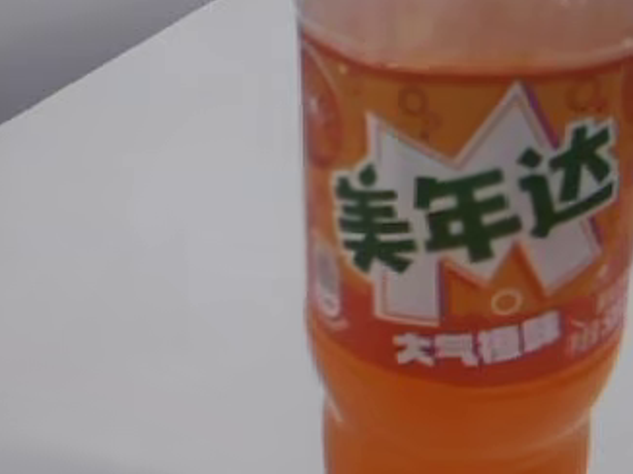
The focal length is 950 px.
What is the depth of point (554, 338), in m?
0.155
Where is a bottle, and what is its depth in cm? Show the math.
Position in the image: (470, 441)
Edge pixels: (305, 311), (626, 311)
Span in pixels = 626 - 305 = 321 px
True span ≈ 5.7 cm
Distance from the camera = focal length * true span / span in pixels = 950 * 5.7 / 321 = 16.9 cm
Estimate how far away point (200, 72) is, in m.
0.564
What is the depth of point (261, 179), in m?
0.444
